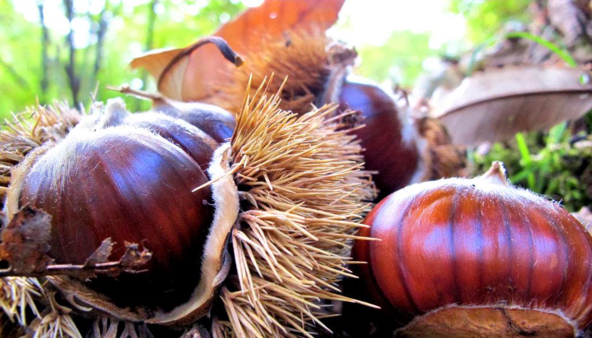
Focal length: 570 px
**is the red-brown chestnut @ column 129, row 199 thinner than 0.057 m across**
Yes

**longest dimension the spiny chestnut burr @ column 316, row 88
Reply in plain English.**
Around 0.07 m long.

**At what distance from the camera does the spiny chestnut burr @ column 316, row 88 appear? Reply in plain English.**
It's about 0.12 m away.

